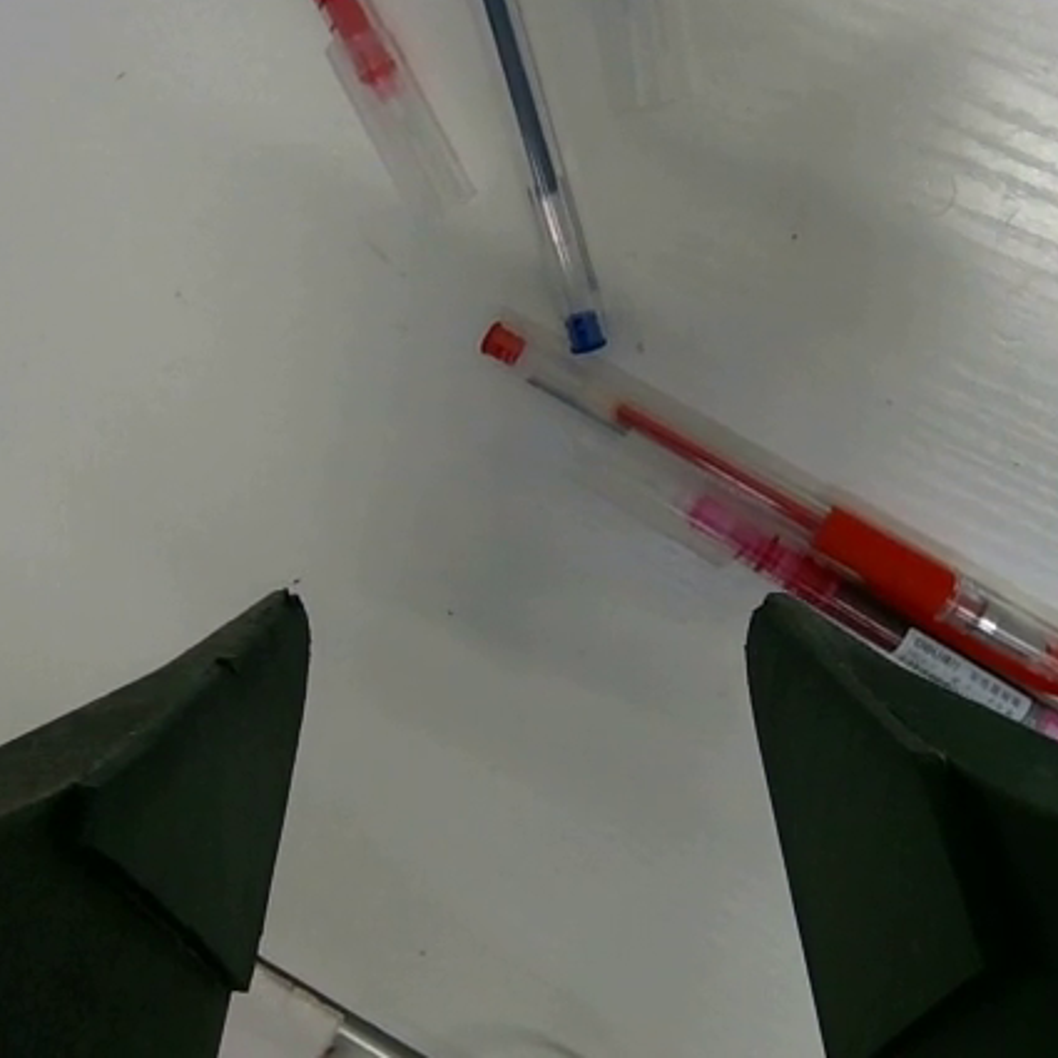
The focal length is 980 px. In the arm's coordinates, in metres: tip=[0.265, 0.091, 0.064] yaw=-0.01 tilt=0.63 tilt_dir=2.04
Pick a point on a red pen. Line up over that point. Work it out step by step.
Red pen: at (364, 56)
Where the gripper would land: (643, 467)
Gap right in the image: about -0.059 m
Gap up in the image: about 0.087 m
Image right, in the arm's axes = (cos(yaw), sin(yaw)) = (cos(-0.01), sin(-0.01)) = (1.000, -0.010)
Image up, in the arm's axes = (-sin(yaw), cos(yaw)) = (0.010, 1.000)
Move = gap right * image right + gap up * image up = -0.059 * (1.000, -0.010) + 0.087 * (0.010, 1.000) = (-0.058, 0.088) m
Target = tip + move = (0.265, 0.091) + (-0.058, 0.088) = (0.207, 0.179) m
Length of the move = sqrt((-0.058)^2 + 0.088^2) = 0.105 m
Lined up to begin with (within 0.02 m)? 0.105 >= 0.02, so no
